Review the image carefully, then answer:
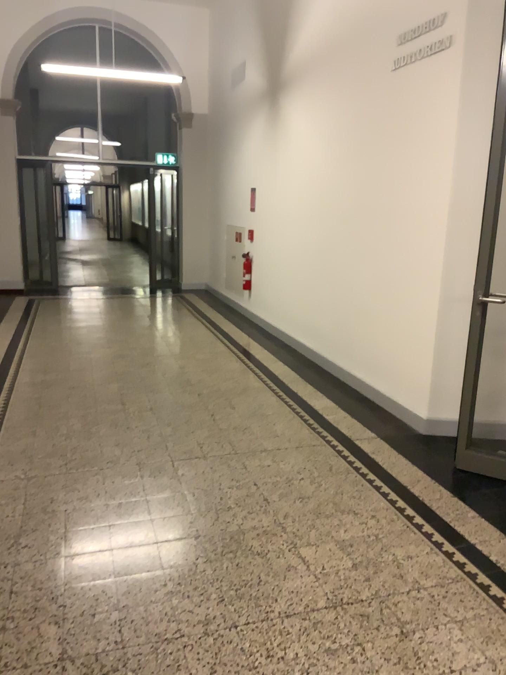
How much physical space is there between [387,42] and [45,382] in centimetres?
379

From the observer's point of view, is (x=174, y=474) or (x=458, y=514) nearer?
(x=458, y=514)

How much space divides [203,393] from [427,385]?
1.75 meters

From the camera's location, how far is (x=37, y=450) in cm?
346

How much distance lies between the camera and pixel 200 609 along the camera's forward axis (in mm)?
2139

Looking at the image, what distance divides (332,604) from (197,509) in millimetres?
897

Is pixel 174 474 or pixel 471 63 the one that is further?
pixel 471 63

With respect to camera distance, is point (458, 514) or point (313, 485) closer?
point (458, 514)

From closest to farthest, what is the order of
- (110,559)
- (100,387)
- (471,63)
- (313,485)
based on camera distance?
(110,559)
(313,485)
(471,63)
(100,387)

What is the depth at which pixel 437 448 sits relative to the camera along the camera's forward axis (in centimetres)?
365

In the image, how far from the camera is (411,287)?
3971 mm

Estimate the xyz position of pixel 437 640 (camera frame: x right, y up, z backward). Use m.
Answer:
(0.67, -1.12, -2.03)

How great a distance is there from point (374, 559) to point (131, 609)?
105 cm

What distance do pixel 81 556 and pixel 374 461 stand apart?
1807 millimetres

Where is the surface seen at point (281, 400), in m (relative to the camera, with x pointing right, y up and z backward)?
(0.24, -0.56, -4.45)

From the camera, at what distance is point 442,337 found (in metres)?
3.79

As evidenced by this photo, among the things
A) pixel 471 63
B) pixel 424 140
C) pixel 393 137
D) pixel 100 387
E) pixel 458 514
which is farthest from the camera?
pixel 100 387

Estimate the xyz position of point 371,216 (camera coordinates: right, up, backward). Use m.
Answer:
(0.96, 0.91, -4.50)

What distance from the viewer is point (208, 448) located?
3559 mm

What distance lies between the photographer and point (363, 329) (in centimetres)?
470

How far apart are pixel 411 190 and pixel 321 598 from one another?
2.81 m

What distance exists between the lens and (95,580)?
2289 mm

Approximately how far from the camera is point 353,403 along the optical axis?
14.6 feet
